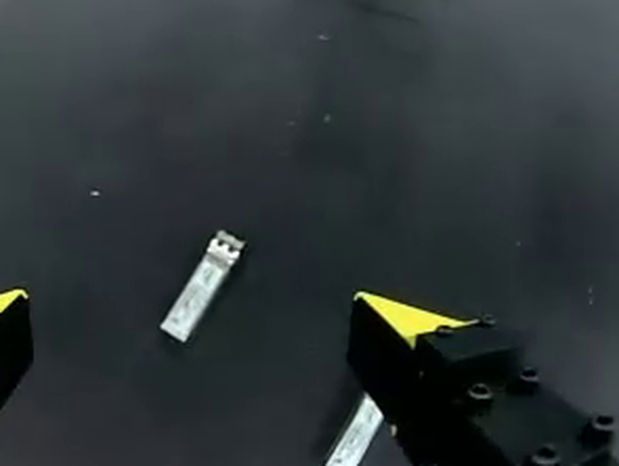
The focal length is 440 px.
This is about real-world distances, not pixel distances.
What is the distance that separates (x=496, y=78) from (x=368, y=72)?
0.278 feet

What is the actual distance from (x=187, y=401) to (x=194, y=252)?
0.08m

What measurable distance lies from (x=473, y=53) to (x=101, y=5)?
0.852 feet

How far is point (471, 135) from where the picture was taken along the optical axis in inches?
9.45

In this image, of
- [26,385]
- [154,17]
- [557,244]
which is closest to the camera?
[26,385]

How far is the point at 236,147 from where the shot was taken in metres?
0.23

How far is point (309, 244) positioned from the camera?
0.736 feet

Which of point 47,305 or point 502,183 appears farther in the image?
point 502,183

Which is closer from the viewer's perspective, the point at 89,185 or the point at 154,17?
the point at 89,185

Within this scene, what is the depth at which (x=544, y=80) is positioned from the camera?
0.820 feet

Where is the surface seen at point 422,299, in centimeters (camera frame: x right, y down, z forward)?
(5.8, 3.5, 21.9)

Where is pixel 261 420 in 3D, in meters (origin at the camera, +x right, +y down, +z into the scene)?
(-0.018, 0.093, 0.204)

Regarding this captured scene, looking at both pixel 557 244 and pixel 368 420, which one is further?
pixel 557 244

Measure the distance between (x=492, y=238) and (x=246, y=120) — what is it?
152 millimetres

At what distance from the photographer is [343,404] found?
0.680 ft

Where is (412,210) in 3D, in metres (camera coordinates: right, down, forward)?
(0.054, -0.010, 0.229)

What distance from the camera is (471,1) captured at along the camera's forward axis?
26.3 cm

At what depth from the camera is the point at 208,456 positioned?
0.20 m

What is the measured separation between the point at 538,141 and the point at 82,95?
28.5cm

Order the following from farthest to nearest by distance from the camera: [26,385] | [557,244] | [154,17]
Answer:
[154,17] > [557,244] > [26,385]

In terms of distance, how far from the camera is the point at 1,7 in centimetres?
25.7

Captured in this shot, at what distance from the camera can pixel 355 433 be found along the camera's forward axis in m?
0.20

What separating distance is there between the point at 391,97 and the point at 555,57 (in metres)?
0.13
